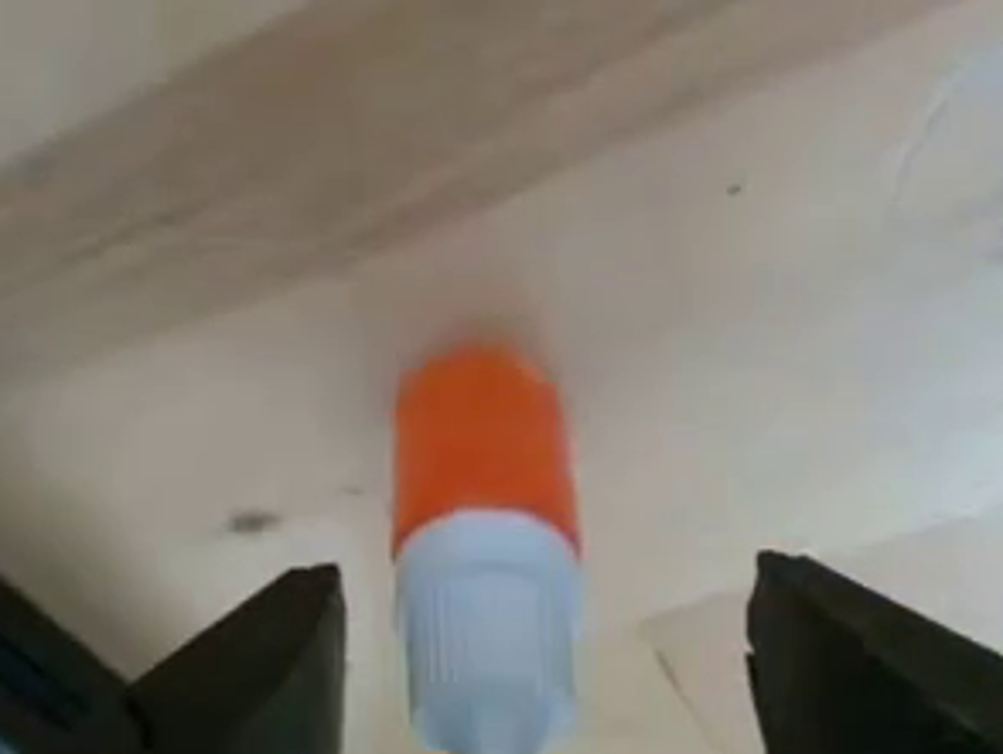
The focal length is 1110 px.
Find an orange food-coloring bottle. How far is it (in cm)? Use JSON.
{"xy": [482, 448], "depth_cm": 11.1}
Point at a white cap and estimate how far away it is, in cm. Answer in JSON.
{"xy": [489, 557], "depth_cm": 10.3}
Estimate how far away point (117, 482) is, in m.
0.130
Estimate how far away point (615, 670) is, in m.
0.160
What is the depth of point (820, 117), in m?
0.103
